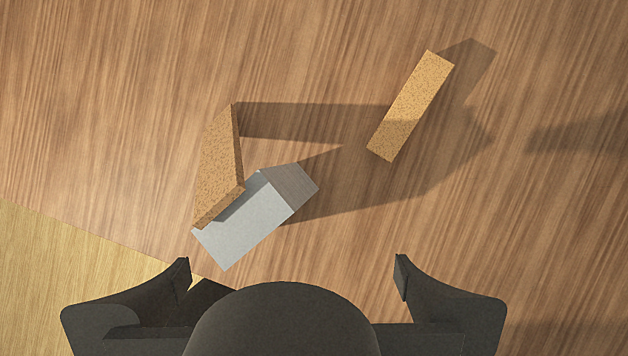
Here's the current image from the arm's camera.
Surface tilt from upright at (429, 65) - 90 degrees
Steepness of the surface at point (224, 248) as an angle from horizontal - 0 degrees
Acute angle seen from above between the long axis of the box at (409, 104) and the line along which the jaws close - 58 degrees
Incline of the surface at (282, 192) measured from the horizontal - 89 degrees
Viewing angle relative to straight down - 11 degrees
